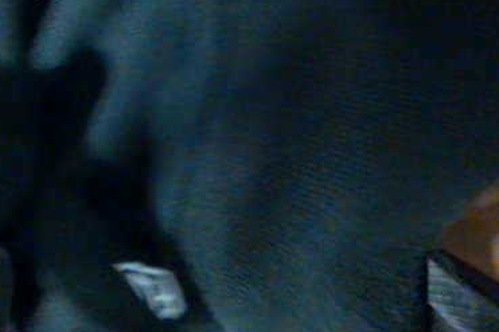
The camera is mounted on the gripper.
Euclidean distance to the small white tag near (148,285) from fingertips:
20 mm.
